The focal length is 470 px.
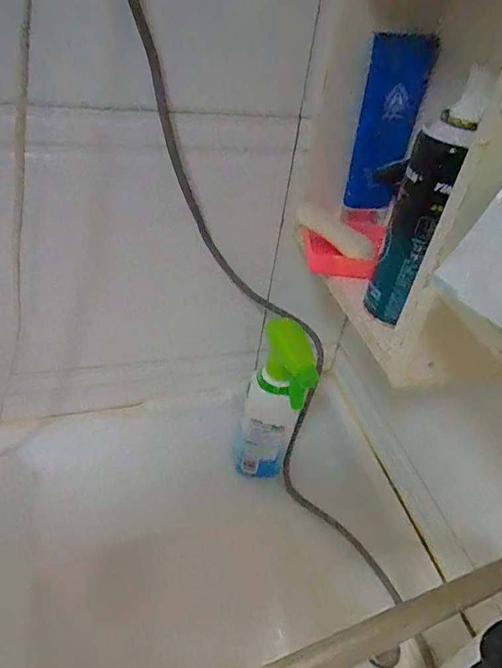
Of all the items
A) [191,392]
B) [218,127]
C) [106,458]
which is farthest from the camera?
[191,392]

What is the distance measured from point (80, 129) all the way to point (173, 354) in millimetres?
299

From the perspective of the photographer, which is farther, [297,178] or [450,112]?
[297,178]

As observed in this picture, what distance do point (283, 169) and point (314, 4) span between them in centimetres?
14.7

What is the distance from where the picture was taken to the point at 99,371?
59.3 cm

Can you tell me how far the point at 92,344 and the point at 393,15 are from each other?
45.5 cm

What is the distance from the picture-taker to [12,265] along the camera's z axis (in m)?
0.473

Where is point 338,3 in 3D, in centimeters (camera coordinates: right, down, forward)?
(7.4, -28.0, 39.9)

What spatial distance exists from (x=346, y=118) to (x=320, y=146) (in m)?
0.036

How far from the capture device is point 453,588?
0.868 feet

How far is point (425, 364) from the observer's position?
350 mm

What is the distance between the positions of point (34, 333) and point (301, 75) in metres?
0.393

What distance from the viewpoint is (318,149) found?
476 mm

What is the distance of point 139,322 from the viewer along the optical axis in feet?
1.869

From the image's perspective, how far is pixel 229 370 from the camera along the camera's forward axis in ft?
2.133

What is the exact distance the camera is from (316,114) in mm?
456

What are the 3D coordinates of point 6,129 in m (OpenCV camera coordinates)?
(-0.190, -0.159, 0.368)

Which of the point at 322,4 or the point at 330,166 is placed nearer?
the point at 322,4

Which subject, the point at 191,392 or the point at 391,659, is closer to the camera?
the point at 391,659

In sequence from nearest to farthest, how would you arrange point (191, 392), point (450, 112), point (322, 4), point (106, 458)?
point (450, 112)
point (322, 4)
point (106, 458)
point (191, 392)

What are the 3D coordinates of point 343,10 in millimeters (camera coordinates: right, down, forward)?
(79, -275, 401)

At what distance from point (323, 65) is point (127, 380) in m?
0.424

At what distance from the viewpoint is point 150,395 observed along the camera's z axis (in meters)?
0.635
